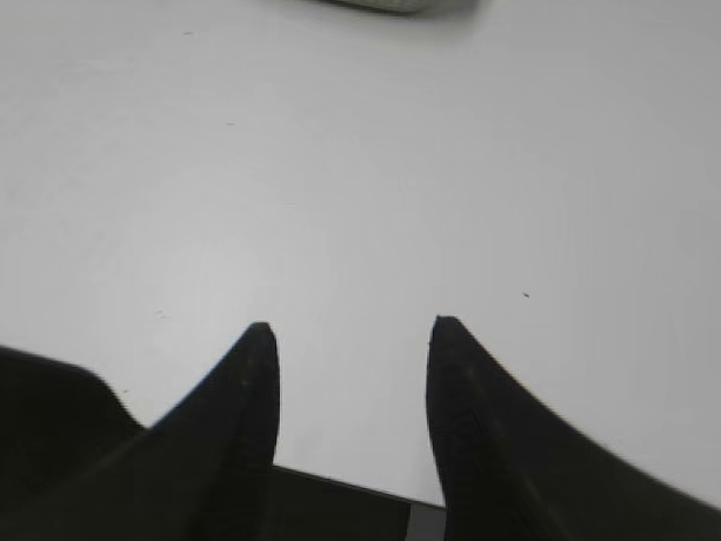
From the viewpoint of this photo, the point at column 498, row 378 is 0.095 meters away.
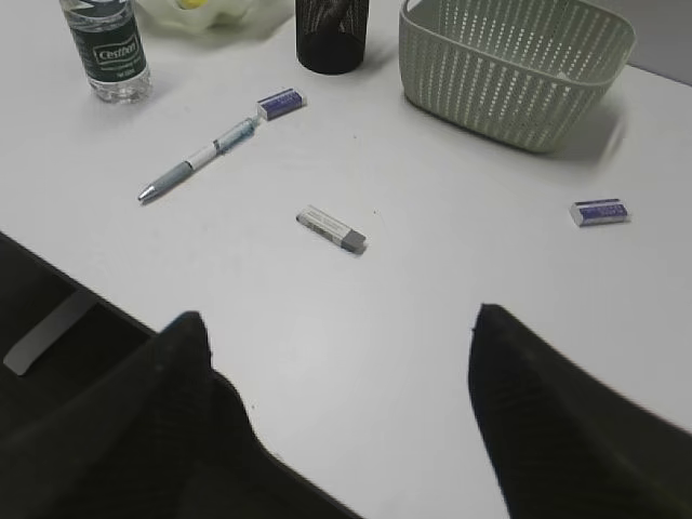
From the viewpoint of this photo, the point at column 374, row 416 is 0.349 meters away.
